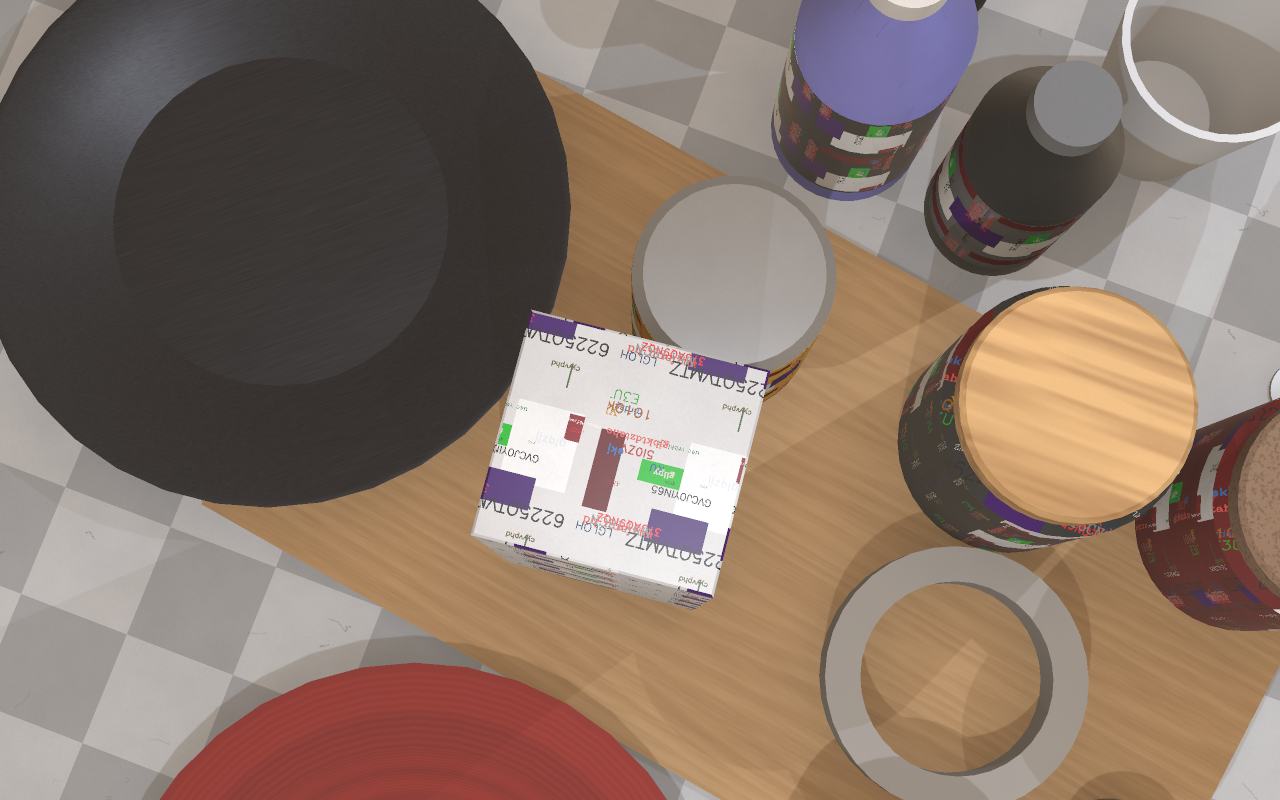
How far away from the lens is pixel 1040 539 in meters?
0.694

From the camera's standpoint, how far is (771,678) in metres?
0.780

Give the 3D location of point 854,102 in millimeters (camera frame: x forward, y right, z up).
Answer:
(672, 75, 104)

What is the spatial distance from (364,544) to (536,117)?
18.8 cm

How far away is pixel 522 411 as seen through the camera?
1.952 ft

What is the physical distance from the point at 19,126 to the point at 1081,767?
50.5cm

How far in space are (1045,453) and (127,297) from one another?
15.01 inches

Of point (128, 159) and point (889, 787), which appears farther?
point (128, 159)

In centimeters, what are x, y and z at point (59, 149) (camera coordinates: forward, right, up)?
(79.4, -24.0, 10.3)

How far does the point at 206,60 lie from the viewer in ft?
2.645

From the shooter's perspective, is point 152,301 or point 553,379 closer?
point 553,379

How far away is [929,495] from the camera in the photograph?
2.456 ft

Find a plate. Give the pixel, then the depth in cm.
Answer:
[275, 235], 79.9 cm

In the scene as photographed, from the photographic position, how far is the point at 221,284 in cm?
79.6

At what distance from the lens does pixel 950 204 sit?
2.465 feet

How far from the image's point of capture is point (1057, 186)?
67.9 cm

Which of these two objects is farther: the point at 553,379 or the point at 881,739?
the point at 881,739
